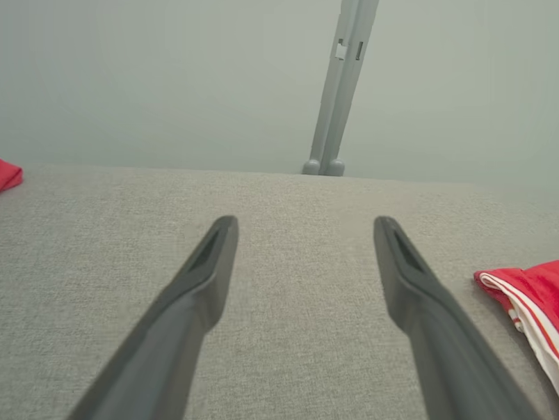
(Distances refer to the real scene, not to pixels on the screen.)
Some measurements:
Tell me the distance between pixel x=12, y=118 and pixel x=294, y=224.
59.9 cm

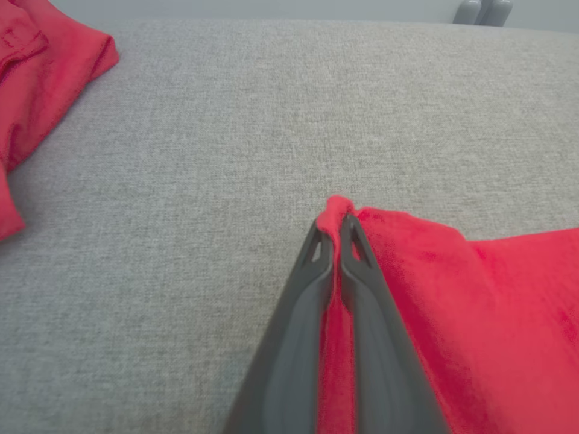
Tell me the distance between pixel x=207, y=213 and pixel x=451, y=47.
20.4 cm

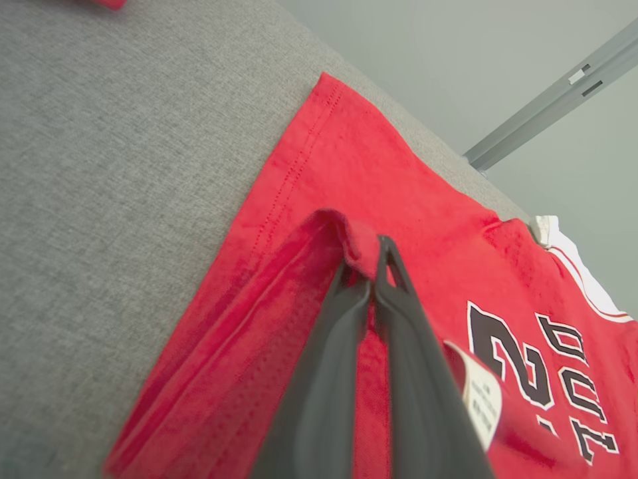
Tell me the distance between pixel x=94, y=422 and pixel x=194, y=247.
6.0 cm

